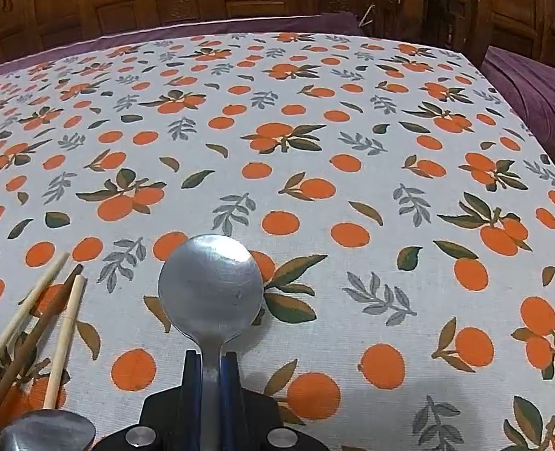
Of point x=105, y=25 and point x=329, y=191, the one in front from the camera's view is point x=329, y=191.
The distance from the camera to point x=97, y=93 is 376 mm.
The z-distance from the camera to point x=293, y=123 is 294 mm.
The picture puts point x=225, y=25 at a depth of 933 mm.
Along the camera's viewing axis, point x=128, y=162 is 262 mm out.
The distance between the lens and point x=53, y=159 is 277 mm.
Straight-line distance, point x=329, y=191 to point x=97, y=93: 304 mm.
